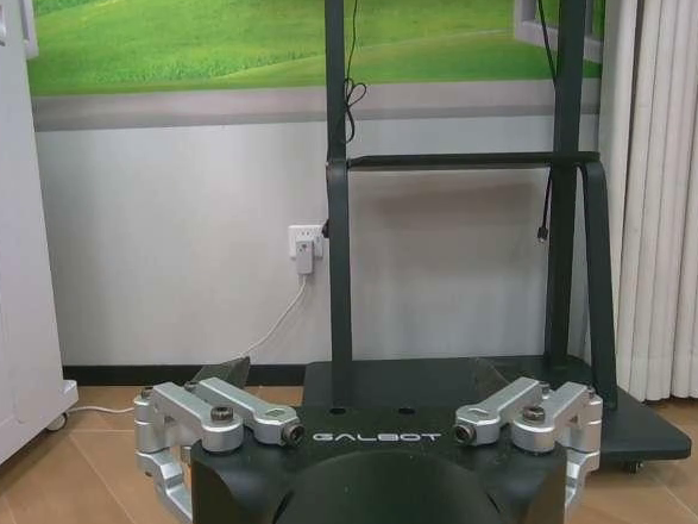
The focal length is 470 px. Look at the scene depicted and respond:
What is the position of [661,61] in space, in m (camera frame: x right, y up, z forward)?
(0.659, 0.423, 0.988)

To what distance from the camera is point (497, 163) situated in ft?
2.94

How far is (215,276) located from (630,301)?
1.00 metres

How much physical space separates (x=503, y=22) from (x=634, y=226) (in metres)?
0.56

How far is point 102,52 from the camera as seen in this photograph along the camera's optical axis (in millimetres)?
1123

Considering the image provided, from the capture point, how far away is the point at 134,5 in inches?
43.48

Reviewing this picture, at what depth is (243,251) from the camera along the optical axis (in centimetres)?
120.6

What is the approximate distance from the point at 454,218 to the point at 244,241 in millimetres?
541

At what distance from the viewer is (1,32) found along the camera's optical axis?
2.736 ft

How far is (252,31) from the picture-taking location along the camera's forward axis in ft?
3.66

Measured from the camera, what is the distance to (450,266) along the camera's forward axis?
3.973 ft

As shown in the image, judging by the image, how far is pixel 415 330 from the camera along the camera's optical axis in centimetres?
123.8

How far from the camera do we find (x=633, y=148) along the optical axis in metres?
1.02

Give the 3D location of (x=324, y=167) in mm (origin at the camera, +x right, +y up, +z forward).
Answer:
(-63, 238, 1171)

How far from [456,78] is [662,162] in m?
0.49

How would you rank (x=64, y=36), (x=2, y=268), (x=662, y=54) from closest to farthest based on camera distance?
(x=2, y=268) < (x=662, y=54) < (x=64, y=36)

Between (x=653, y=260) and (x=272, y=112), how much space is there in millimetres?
947

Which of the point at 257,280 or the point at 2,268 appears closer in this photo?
the point at 2,268

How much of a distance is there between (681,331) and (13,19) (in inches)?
61.08

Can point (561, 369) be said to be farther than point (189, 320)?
No

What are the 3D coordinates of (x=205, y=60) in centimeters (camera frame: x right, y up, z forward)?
(-35.2, 49.4, 112.6)

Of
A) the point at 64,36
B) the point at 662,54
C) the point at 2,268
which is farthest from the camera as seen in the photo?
the point at 64,36

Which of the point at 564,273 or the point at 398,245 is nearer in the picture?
the point at 564,273
